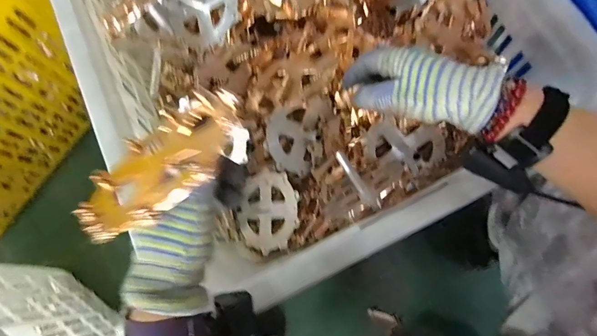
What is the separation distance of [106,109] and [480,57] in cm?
52.1

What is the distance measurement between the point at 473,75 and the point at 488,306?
0.56 metres

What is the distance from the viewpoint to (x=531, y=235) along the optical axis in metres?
0.42

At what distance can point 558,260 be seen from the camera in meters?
0.38

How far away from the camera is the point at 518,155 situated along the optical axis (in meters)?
0.32

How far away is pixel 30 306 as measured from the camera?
0.56 meters

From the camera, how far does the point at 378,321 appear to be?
0.72 m

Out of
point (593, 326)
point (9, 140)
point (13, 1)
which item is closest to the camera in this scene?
point (593, 326)

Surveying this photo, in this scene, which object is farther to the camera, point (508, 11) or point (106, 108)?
point (508, 11)

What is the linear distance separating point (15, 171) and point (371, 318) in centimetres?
78.5

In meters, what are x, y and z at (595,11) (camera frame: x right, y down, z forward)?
(0.354, -0.186, 0.427)

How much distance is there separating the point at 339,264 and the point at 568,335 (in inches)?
9.68

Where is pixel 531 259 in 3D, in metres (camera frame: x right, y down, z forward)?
(0.270, 0.106, 0.415)

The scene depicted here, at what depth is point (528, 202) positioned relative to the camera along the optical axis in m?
0.42

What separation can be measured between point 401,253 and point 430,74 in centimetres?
51.7

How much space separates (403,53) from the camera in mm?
354

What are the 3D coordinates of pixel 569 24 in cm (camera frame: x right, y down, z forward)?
(33.6, -17.7, 44.4)

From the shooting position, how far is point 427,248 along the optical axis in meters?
0.75

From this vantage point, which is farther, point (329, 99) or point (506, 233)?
point (329, 99)

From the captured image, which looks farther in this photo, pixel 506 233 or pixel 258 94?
pixel 258 94

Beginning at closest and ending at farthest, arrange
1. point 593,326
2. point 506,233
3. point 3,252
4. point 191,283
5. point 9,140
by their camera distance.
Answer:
point 191,283, point 593,326, point 506,233, point 9,140, point 3,252

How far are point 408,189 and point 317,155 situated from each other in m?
0.16

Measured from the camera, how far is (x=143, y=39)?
1.992 ft
